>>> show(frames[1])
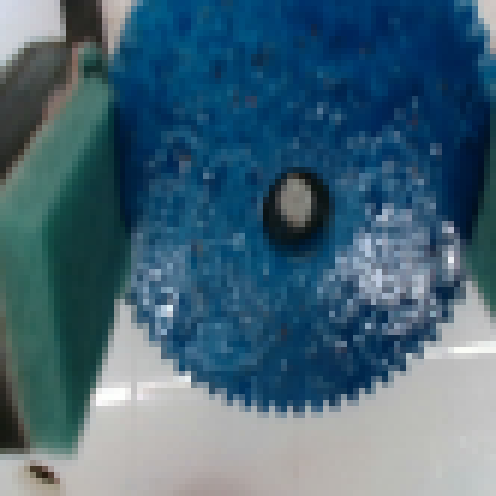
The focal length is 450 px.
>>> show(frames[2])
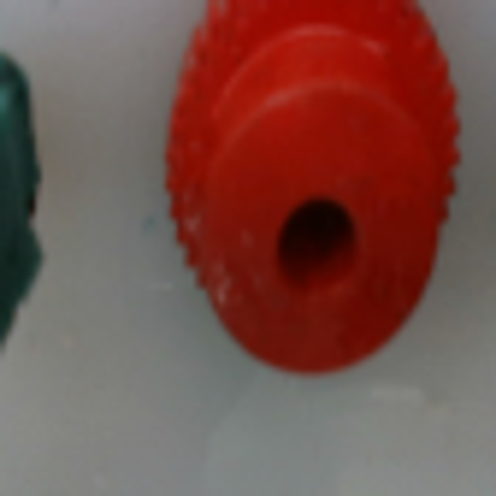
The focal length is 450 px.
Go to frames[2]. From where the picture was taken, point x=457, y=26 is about 21.3 centimeters away.
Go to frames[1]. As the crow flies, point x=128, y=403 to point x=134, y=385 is 2.0 centimeters.
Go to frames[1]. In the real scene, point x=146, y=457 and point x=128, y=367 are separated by 8.8 centimeters, point to point.
